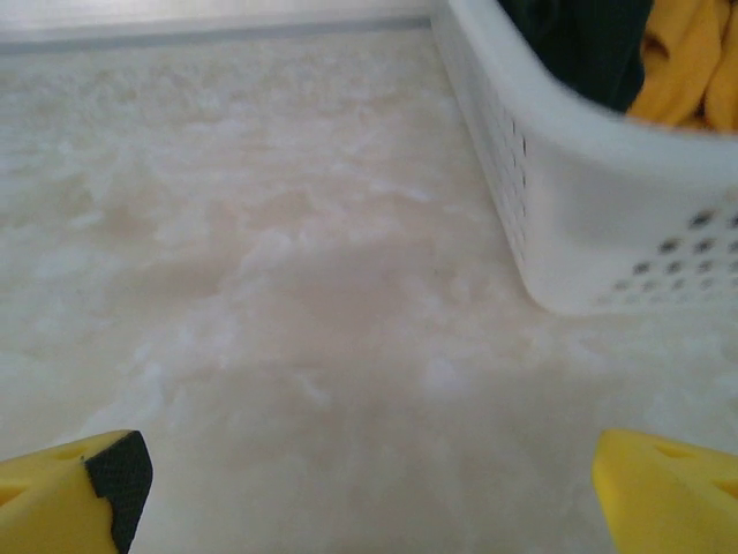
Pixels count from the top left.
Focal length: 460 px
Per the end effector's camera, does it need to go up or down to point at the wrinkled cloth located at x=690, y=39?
up
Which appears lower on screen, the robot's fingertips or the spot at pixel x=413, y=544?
the spot at pixel x=413, y=544
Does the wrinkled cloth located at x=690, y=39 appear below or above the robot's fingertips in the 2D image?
above
